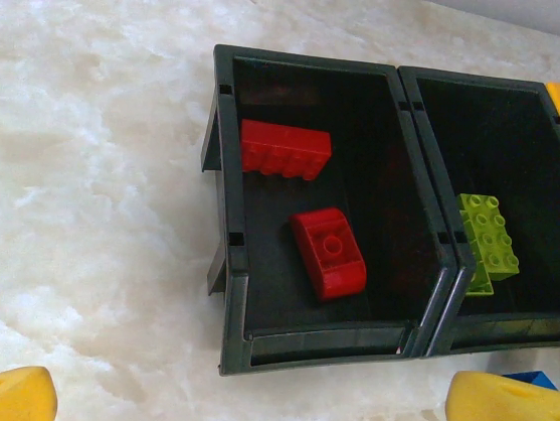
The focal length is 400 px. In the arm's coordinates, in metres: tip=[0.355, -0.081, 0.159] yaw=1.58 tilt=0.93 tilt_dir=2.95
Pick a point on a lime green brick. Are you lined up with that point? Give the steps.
Lime green brick: pixel (486, 237)
Where the gripper would land if lowered straight down: (184, 414)
Gap right in the picture ≈ 0.208 m
Gap up in the picture ≈ 0.121 m
Picture right, in the arm's axes = (cos(yaw), sin(yaw)) = (cos(1.58), sin(1.58)) = (-0.009, 1.000)
Picture up, in the arm's axes = (-sin(yaw), cos(yaw)) = (-1.000, -0.009)
Move = gap right · picture right + gap up · picture up = 0.208 · (-0.009, 1.000) + 0.121 · (-1.000, -0.009) = (-0.123, 0.207) m
Goal = tip + move = (0.355, -0.081) + (-0.123, 0.207) = (0.232, 0.126) m
Distance to move = √((-0.123)² + 0.207²) = 0.241 m
Lined up (within 0.02 m)? 0.241 ≥ 0.02, so no
